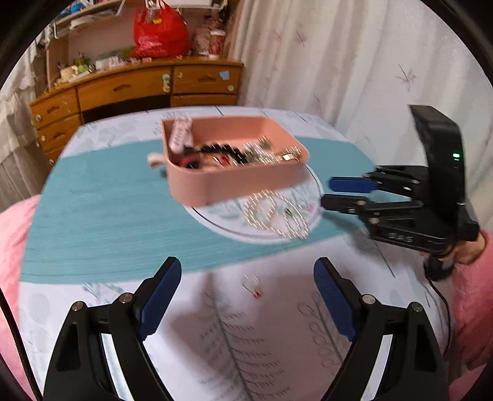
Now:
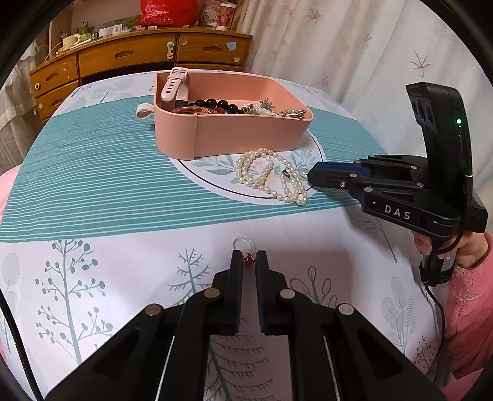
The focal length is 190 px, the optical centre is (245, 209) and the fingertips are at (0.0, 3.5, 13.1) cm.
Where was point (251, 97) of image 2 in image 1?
[251, 136]
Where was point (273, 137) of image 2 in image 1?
[274, 179]
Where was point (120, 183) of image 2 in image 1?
[142, 231]
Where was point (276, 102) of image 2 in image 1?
[274, 140]
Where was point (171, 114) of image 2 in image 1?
[184, 172]
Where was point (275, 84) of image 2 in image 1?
[272, 123]
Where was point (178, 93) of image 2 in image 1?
[185, 141]
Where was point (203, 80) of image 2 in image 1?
[206, 126]
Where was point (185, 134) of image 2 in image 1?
[197, 187]
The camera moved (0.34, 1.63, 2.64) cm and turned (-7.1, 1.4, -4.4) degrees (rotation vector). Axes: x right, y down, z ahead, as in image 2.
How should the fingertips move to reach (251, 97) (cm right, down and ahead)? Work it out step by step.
Match in image 1: (251, 136)
Lens distortion: too large to triangulate
Depth ≈ 26.4 cm
Right of the camera ≈ 1.0 cm
Down from the camera ≈ -17.8 cm
From the fingertips = (right, down, depth) - fingertips = (1.0, -17.8, 26.4) - (0.0, 3.5, 13.1) = (1.0, -21.3, 13.3) cm
Is that point where the fingertips would close? no
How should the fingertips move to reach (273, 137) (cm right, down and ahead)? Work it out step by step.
Match in image 1: (274, 179)
Lens distortion: too large to triangulate
Depth ≈ 18.8 cm
Right of the camera ≈ 2.9 cm
Down from the camera ≈ -7.6 cm
From the fingertips = (right, down, depth) - fingertips = (2.9, -7.6, 18.8) - (0.0, 3.5, 13.1) = (2.9, -11.1, 5.7) cm
Is that point where the fingertips would close? no
